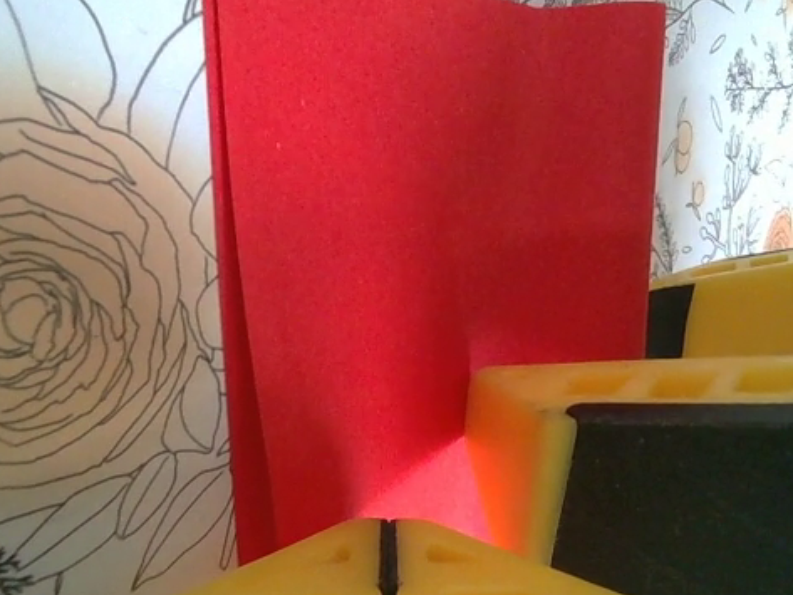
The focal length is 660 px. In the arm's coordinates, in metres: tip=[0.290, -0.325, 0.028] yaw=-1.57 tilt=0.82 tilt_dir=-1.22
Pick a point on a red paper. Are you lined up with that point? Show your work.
Red paper: at (435, 150)
Spot straight below the gripper: (344, 525)
Offset right in the image ≈ 0.019 m
Offset up in the image ≈ 0.056 m
Image right, in the arm's axes = (cos(yaw), sin(yaw)) = (cos(-1.57), sin(-1.57)) = (0.001, -1.000)
Image up, in the arm's axes = (-sin(yaw), cos(yaw)) = (1.000, 0.001)
Move = offset right * image right + offset up * image up = 0.019 * (0.001, -1.000) + 0.056 * (1.000, 0.001) = (0.056, -0.019) m
Target = tip + move = (0.290, -0.325) + (0.056, -0.019) = (0.346, -0.344) m
Distance to move = sqrt(0.056^2 + (-0.019)^2) = 0.059 m
Lined up (within 0.02 m)? 0.059 >= 0.02, so no
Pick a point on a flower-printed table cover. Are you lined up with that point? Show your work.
Flower-printed table cover: at (32, 441)
Spot straight below the gripper: (344, 525)
Offset right in the image ≈ -0.041 m
Offset up in the image ≈ 0.026 m
Image right, in the arm's axes = (cos(yaw), sin(yaw)) = (cos(-1.57), sin(-1.57)) = (0.001, -1.000)
Image up, in the arm's axes = (-sin(yaw), cos(yaw)) = (1.000, 0.001)
Move = offset right * image right + offset up * image up = -0.041 * (0.001, -1.000) + 0.026 * (1.000, 0.001) = (0.026, 0.041) m
Target = tip + move = (0.290, -0.325) + (0.026, 0.041) = (0.316, -0.284) m
Distance to move = sqrt(0.026^2 + 0.041^2) = 0.049 m
Lined up (within 0.02 m)? 0.049 >= 0.02, so no
